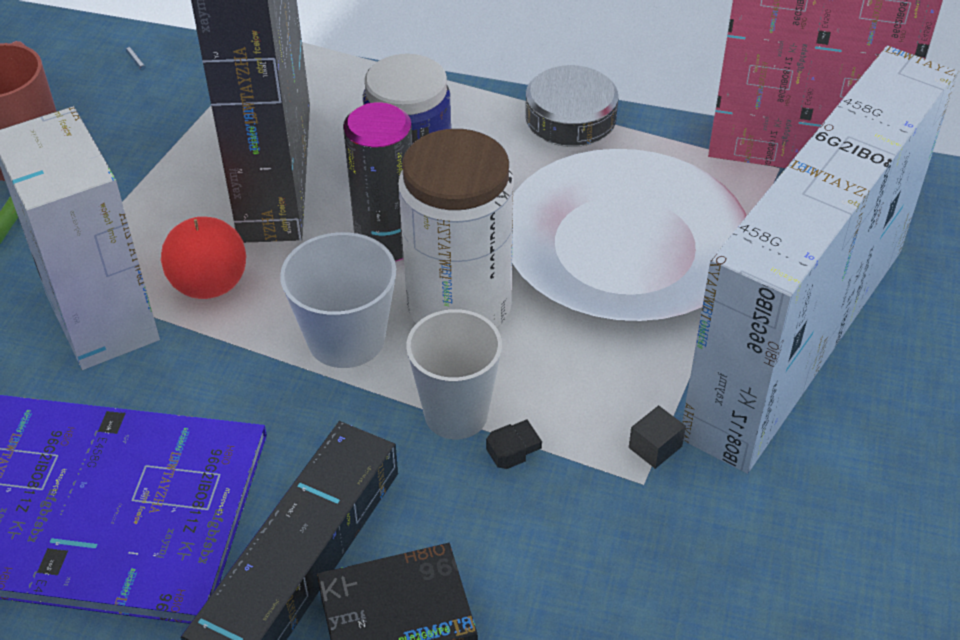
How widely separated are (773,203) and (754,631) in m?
0.284

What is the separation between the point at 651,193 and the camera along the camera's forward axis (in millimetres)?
1157

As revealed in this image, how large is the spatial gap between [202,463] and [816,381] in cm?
46.9

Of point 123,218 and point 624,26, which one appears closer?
point 123,218

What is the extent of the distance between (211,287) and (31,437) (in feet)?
0.591

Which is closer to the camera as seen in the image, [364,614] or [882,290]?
[364,614]

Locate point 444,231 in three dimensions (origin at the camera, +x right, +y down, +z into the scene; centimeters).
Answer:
(-2.6, -6.4, 95.8)

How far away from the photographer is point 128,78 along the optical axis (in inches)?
50.59

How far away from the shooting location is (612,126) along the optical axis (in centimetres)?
121.6

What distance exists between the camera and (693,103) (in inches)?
90.24

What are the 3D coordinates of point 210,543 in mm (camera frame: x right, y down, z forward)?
(-185, 154, 907)

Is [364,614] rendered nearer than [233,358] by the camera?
Yes

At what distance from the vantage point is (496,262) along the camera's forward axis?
0.997m

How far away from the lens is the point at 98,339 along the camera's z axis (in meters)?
1.018

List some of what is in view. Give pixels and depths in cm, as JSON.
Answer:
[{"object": "block", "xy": [656, 436], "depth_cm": 95.2}, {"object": "can", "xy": [377, 171], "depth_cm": 103.0}]

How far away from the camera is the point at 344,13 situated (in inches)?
97.70

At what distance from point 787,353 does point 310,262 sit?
0.372m

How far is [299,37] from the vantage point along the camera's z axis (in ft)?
3.860
